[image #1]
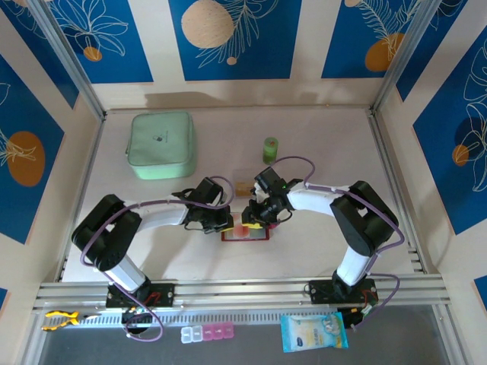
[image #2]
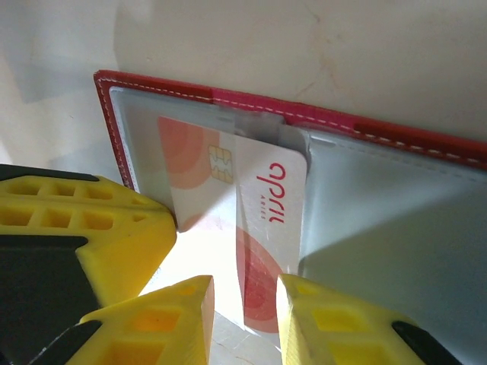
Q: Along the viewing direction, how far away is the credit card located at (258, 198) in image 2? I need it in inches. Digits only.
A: 4
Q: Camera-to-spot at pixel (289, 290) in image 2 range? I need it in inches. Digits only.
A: 3
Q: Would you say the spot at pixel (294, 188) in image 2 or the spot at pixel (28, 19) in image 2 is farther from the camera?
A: spot at pixel (28, 19) in image 2
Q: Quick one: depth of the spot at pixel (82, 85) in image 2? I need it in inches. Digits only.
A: 5
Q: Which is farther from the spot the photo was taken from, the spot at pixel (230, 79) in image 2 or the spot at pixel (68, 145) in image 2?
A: spot at pixel (68, 145) in image 2
